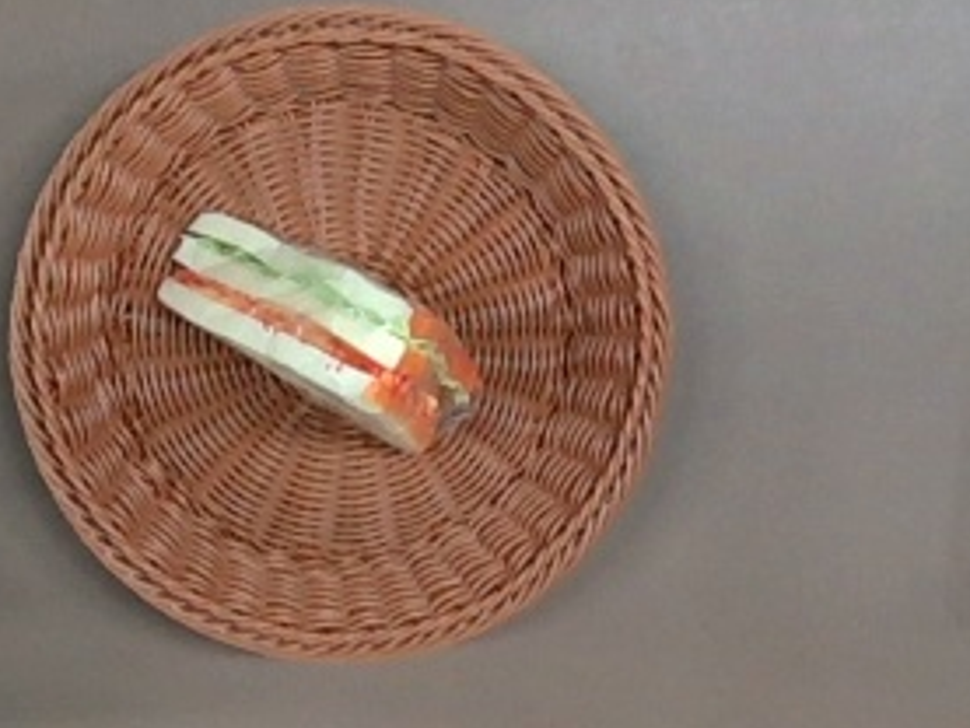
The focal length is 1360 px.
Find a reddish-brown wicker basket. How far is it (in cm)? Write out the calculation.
Location: (390, 141)
Endpoints: (12, 332), (667, 332)
Size in pixels = 667 - 12 = 655 px
Actual size ≈ 29.2 cm
Distance = focal length · actual size / size in pixels = 1360 · 29.2 / 655 = 60.6 cm
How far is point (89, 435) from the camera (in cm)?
62.8
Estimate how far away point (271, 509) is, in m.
0.659
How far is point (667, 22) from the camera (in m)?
0.639
